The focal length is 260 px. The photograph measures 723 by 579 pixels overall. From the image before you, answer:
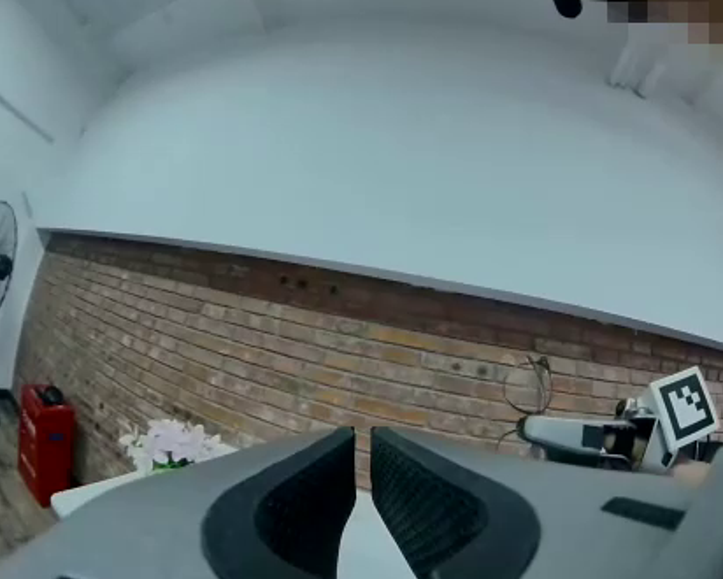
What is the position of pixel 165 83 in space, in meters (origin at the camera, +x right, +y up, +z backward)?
(-1.338, 1.448, -1.307)

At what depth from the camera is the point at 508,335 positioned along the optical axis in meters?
0.79

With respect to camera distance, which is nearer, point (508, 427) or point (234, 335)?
point (508, 427)

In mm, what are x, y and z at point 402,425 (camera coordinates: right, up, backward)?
(127, -413, -743)

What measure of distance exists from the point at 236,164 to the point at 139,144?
2.749ft

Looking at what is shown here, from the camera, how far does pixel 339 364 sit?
2.693 feet

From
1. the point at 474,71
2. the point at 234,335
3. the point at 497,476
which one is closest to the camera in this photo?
the point at 497,476

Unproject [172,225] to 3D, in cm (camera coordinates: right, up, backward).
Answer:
(-74.8, 26.1, -90.7)

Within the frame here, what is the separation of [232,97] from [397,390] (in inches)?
60.60

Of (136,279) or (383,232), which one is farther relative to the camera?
(136,279)

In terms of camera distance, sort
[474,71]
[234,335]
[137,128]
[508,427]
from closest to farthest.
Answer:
[508,427] < [234,335] < [474,71] < [137,128]

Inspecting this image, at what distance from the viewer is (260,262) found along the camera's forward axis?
0.96 meters

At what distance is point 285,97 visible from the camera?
103.7 cm

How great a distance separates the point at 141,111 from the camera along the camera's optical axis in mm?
1252

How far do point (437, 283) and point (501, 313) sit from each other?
25.3 centimetres

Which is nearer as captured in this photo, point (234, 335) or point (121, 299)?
point (234, 335)

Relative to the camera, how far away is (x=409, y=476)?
7.9cm

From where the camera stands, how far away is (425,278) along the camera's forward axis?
74.7 centimetres

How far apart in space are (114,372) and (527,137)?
1.98 meters

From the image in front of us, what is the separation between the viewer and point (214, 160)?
973 millimetres

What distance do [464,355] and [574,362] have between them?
0.39 metres

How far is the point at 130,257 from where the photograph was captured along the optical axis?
106.8cm

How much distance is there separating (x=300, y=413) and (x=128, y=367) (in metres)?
0.83
